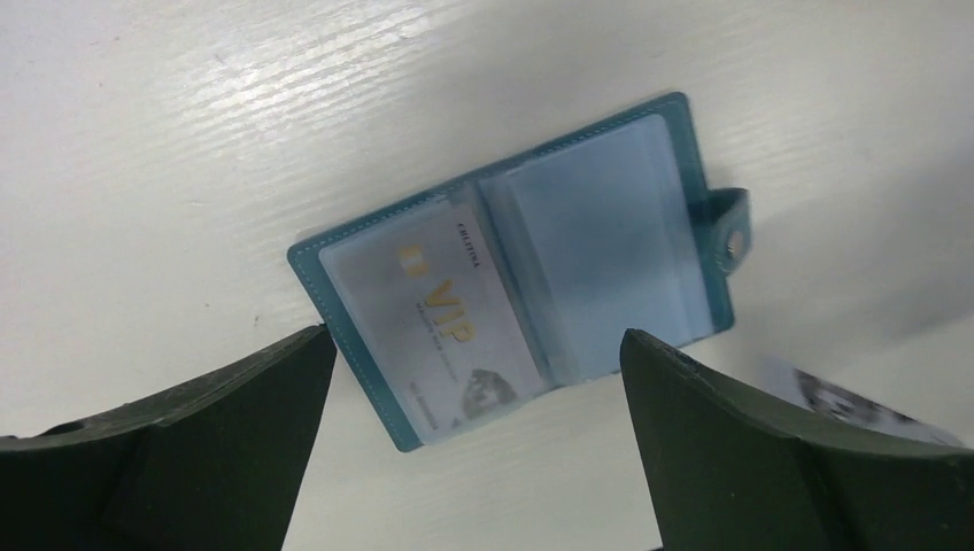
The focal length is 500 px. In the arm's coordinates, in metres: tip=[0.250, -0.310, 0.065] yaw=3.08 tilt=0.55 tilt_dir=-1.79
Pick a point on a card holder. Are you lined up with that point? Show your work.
Card holder: pixel (481, 287)
Where the gripper would land: (472, 284)
Offset right in the picture ≈ 0.004 m
Offset up in the picture ≈ -0.001 m
Picture right, in the arm's axes = (cos(yaw), sin(yaw)) = (cos(3.08), sin(3.08)) = (-0.998, 0.062)
Picture up, in the arm's axes = (-sin(yaw), cos(yaw)) = (-0.062, -0.998)
Move = offset right × picture right + offset up × picture up = 0.004 × (-0.998, 0.062) + (-0.001) × (-0.062, -0.998) = (-0.004, 0.001) m
Target = tip + move = (0.250, -0.310) + (-0.004, 0.001) = (0.246, -0.309) m
Distance to move = √((-0.004)² + 0.001²) = 0.004 m
Lined up (within 0.02 m)? 0.004 < 0.02, so yes
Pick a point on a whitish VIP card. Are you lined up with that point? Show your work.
Whitish VIP card: pixel (414, 276)
Where the gripper would land: (472, 284)
Offset right in the picture ≈ -0.021 m
Offset up in the picture ≈ 0.005 m
Picture right, in the arm's axes = (cos(yaw), sin(yaw)) = (cos(3.08), sin(3.08)) = (-0.998, 0.062)
Picture up, in the arm's axes = (-sin(yaw), cos(yaw)) = (-0.062, -0.998)
Move = offset right × picture right + offset up × picture up = -0.021 × (-0.998, 0.062) + 0.005 × (-0.062, -0.998) = (0.021, -0.006) m
Target = tip + move = (0.250, -0.310) + (0.021, -0.006) = (0.271, -0.316) m
Distance to move = √(0.021² + (-0.006)²) = 0.022 m
Lined up (within 0.02 m)? 0.022 ≥ 0.02, so no
